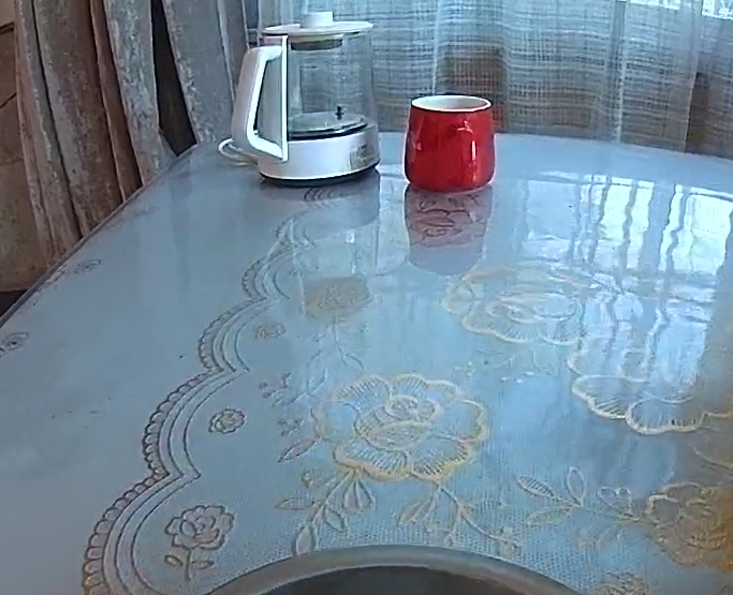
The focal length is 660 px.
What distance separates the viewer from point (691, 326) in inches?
16.39

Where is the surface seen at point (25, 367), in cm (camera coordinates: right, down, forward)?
(-24.6, 3.5, 42.7)

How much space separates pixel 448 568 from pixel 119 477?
0.200 meters

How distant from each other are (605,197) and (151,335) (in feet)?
1.501

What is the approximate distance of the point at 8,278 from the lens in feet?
4.787

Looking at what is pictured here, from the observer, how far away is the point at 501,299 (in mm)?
456

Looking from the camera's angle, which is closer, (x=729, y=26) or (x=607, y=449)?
(x=607, y=449)

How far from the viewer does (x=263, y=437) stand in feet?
1.105

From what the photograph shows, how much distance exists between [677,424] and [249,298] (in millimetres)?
303

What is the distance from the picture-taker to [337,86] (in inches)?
26.78

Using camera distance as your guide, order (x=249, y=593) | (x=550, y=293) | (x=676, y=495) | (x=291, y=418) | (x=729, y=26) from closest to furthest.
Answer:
(x=249, y=593) → (x=676, y=495) → (x=291, y=418) → (x=550, y=293) → (x=729, y=26)

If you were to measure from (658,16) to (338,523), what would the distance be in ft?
3.453

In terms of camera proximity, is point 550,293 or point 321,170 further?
point 321,170

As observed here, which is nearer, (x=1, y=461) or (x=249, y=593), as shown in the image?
(x=249, y=593)

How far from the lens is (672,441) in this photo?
31.1 cm

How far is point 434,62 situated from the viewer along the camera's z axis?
42.79 inches

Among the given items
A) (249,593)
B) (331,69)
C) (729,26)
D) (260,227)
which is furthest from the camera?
(729,26)

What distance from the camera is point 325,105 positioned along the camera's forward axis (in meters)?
0.682

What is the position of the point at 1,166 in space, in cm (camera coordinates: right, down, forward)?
(-83.5, -33.9, 132.6)

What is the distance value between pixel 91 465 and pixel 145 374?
0.083 metres

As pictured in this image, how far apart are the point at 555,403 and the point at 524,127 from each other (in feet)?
2.838

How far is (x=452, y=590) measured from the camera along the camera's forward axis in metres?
0.188

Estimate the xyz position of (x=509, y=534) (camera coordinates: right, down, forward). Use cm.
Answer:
(6.1, 10.2, 26.5)
